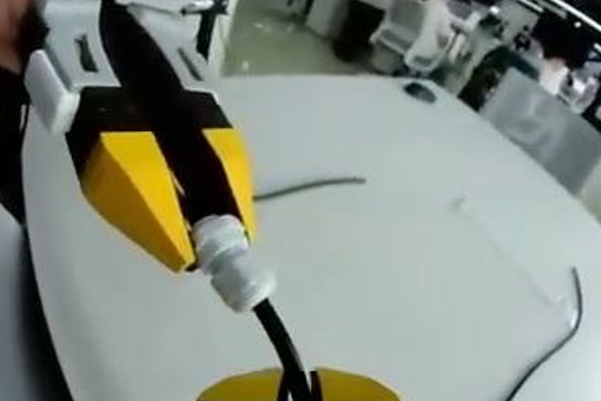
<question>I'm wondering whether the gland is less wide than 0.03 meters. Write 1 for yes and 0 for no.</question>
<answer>1</answer>
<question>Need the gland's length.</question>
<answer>Around 0.031 meters.</answer>
